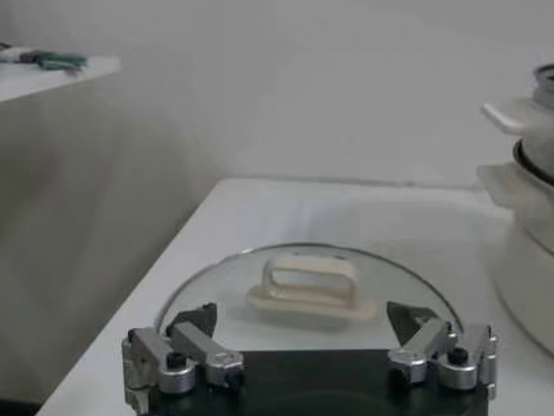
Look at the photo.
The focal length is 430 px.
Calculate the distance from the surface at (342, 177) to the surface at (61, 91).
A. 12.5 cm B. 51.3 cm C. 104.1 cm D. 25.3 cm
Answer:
B. 51.3 cm
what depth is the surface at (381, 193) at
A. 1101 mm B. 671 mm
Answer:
B. 671 mm
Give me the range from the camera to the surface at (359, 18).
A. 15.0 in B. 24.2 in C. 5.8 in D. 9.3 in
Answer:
B. 24.2 in
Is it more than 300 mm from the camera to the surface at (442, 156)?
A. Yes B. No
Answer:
A. Yes
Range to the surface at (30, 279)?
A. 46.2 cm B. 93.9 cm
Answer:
B. 93.9 cm
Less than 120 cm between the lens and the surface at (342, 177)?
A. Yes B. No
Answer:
A. Yes
